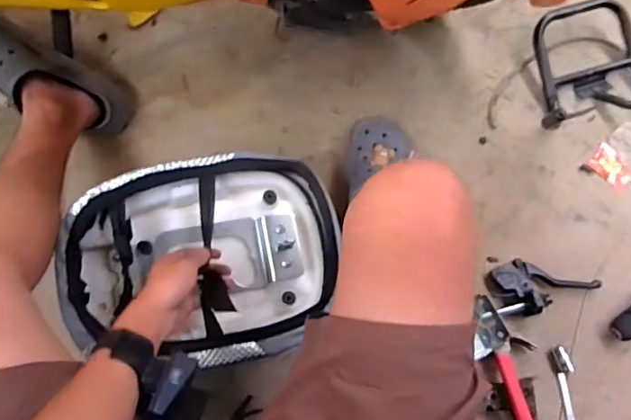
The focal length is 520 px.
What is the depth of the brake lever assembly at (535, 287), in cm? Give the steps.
Edge pixels: (484, 284), (601, 284)
Real size ~ 17.8 cm
Size in the image = 601 - 484 = 117 px
Depth = focal length * real size / size in the image = 520 * 17.8 / 117 = 79.1 cm
